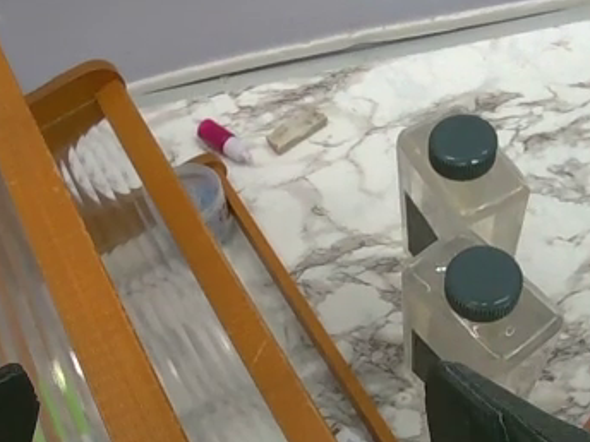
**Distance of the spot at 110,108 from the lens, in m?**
Around 0.451 meters.

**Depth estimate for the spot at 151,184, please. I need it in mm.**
Around 410 millimeters.

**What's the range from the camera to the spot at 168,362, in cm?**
Around 51.6 centimeters.

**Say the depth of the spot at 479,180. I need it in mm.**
Around 364 millimeters.

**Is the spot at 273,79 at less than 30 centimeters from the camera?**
No.

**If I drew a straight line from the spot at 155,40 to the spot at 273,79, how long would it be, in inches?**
Around 4.8 inches.

